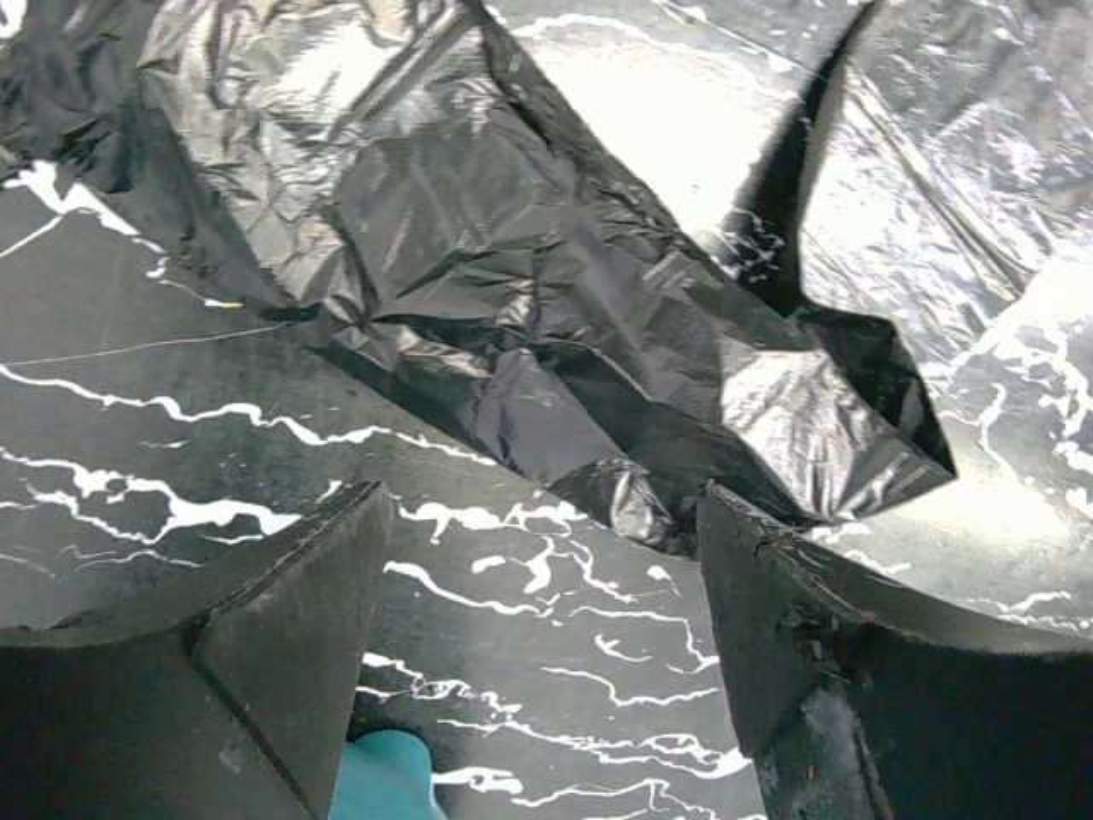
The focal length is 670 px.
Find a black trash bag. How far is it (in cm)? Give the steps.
Position in the image: (369, 171)
Endpoints: (395, 397), (570, 110)
Size in pixels = √((570 − 395)² + (397 − 110)²) = 336 px
Actual size ≈ 10.3 cm
Depth = focal length × actual size / size in pixels = 670 × 10.3 / 336 = 20.5 cm
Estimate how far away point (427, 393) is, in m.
0.218
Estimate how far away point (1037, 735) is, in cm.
4.7
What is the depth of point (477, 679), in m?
0.268
